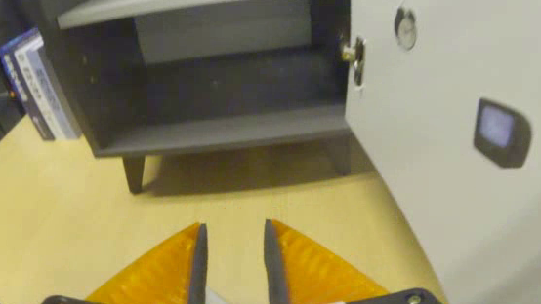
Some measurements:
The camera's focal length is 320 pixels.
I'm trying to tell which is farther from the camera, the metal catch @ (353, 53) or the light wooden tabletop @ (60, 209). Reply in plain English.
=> My answer is the light wooden tabletop.
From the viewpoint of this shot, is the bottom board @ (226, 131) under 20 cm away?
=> No.
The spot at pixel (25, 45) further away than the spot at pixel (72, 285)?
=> Yes.
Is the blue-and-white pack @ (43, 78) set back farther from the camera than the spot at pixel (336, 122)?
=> Yes.
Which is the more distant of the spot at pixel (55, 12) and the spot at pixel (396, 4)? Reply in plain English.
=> The spot at pixel (55, 12) sits farther back.
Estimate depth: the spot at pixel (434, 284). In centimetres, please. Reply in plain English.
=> It's 31.7 cm away.
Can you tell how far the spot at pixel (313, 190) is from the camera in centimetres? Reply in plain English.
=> I'd estimate 43.8 cm.
